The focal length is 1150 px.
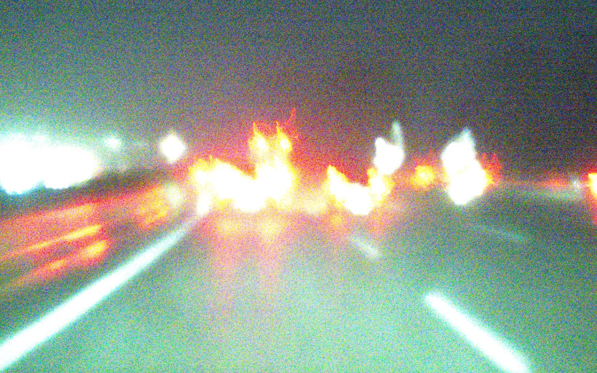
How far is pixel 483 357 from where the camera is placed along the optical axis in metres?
9.23

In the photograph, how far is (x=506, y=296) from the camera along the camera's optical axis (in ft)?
45.4

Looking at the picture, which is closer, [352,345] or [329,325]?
[352,345]

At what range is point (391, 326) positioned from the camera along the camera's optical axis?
36.1 feet

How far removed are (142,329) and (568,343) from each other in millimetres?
3852

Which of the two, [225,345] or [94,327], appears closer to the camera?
[225,345]

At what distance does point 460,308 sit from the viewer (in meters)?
12.2

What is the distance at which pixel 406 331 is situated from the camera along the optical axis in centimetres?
1044

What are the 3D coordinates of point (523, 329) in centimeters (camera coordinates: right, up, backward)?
(208, -131, -1062)

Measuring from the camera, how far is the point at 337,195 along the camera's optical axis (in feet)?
122

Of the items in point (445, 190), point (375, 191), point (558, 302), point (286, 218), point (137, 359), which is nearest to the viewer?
point (137, 359)

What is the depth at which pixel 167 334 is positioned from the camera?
1026 centimetres

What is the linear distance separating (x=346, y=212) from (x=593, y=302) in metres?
24.4

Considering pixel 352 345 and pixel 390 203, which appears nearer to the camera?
pixel 352 345

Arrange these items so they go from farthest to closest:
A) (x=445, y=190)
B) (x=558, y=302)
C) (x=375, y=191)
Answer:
(x=445, y=190), (x=375, y=191), (x=558, y=302)

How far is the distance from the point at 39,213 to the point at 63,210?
7.39 feet

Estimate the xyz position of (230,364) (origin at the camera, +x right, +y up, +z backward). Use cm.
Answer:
(-51, -134, -871)

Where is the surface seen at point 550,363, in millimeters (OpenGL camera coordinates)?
(1932, -1348, -8838)

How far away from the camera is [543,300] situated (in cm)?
1292

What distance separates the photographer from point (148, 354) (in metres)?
9.28

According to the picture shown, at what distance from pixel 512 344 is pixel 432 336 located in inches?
33.3

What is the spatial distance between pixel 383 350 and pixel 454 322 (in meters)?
2.13

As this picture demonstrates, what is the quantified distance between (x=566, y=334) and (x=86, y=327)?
4458 mm
